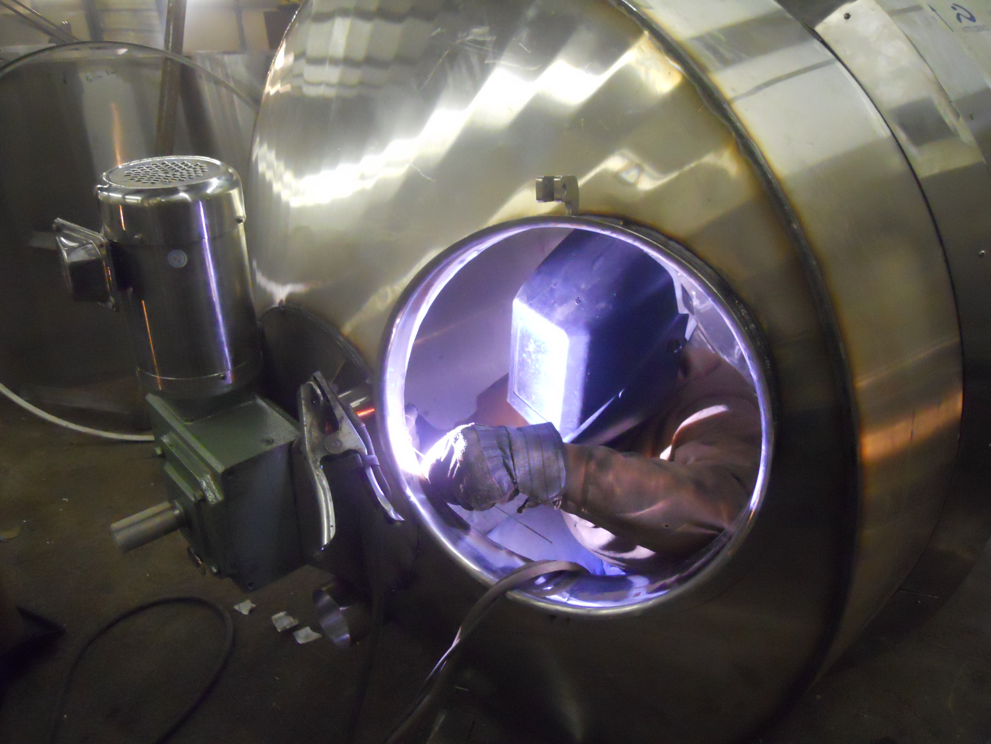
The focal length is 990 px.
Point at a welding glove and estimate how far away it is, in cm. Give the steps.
Pixel: (496, 466)
Edge pixels: (422, 471), (564, 462)
Span in pixels = √((564 - 422)² + (471 - 462)²) = 142 px
True span ≈ 17.8 cm
Depth = focal length · true span / span in pixels = 990 · 17.8 / 142 = 124.1 cm
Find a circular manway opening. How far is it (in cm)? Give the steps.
Pixel: (568, 382)
Edge pixels: (467, 239), (705, 578)
Span in pixels = √((705 - 467)² + (578 - 239)²) = 414 px
True span ≈ 61.0 cm
Depth = focal length · true span / span in pixels = 990 · 61.0 / 414 = 145.9 cm
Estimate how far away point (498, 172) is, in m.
1.130
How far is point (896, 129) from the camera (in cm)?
108.7
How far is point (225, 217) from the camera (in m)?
1.275
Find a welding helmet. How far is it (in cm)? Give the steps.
Pixel: (596, 337)
Edge pixels: (564, 439), (627, 244)
Span in pixels = √((627 - 564)² + (439 - 244)²) = 205 px
True span ≈ 29.7 cm
Depth = focal length · true span / span in pixels = 990 · 29.7 / 205 = 143.4 cm
